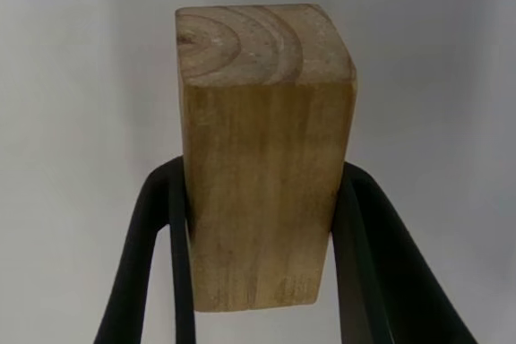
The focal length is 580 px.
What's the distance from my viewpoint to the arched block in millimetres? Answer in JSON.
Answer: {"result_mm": 104}
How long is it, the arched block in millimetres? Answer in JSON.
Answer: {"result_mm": 63}
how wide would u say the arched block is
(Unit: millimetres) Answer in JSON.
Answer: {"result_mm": 29}
